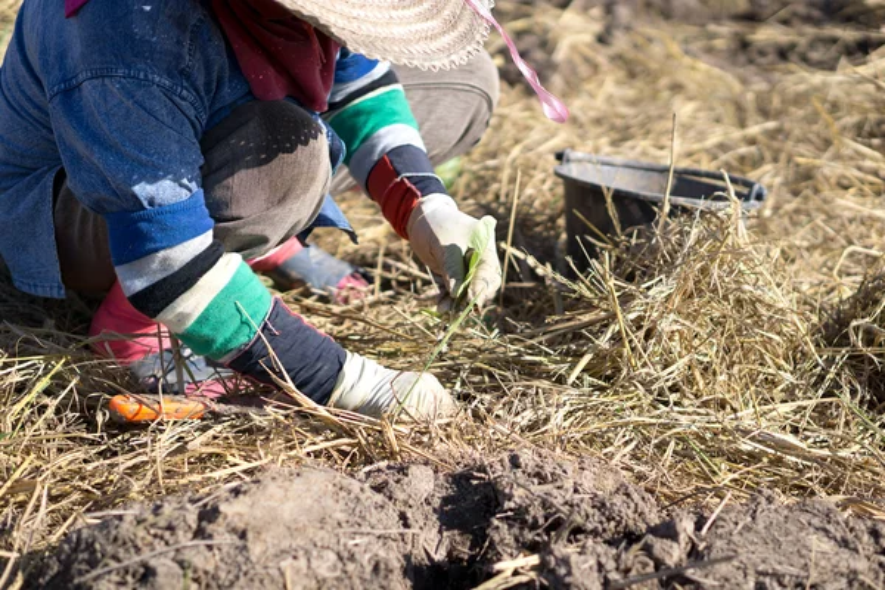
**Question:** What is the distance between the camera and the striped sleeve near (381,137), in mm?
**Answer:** Roughly 1963 mm.

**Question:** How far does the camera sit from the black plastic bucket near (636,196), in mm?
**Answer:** Roughly 2093 mm.

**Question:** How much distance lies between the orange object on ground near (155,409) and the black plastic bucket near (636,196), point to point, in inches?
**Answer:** Roughly 29.3 in.

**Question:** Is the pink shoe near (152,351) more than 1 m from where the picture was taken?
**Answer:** Yes.

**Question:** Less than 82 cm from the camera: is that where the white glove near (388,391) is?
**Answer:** No.

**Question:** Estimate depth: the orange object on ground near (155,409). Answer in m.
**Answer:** Roughly 1.733 m.

